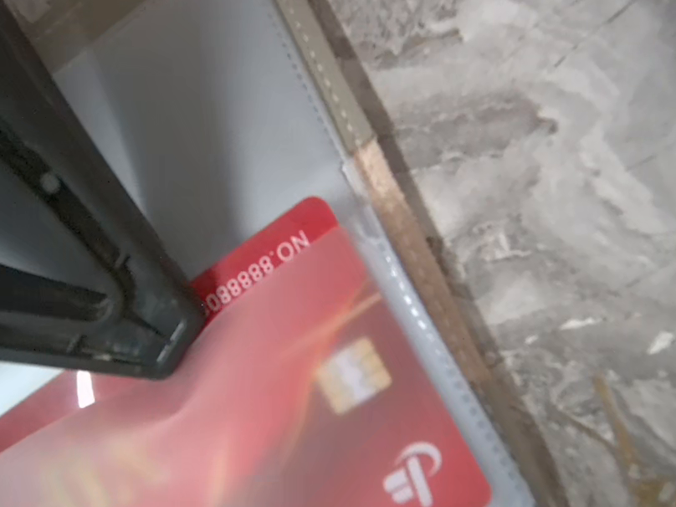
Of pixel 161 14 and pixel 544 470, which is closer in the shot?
pixel 544 470

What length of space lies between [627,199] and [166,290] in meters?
0.075

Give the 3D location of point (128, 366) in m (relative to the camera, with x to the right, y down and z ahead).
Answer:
(-0.036, 0.018, 0.091)

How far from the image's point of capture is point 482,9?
0.336ft

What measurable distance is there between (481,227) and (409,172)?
16 millimetres

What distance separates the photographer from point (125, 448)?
10.0 centimetres

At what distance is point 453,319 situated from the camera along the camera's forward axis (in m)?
0.097

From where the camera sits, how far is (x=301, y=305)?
3.76 inches

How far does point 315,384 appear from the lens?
95 mm

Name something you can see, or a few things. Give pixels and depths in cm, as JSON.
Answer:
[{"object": "red VIP credit card", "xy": [227, 468], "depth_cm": 9.6}]

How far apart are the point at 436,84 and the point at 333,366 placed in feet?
0.164

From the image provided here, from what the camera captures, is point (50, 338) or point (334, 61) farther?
point (334, 61)

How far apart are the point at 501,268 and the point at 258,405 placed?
47 mm

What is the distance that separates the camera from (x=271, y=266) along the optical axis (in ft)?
0.316

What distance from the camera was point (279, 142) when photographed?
0.105 m

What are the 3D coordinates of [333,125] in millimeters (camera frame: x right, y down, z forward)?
(-2, -21, 104)

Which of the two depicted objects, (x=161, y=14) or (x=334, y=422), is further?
(x=161, y=14)

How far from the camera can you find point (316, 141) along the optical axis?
104mm
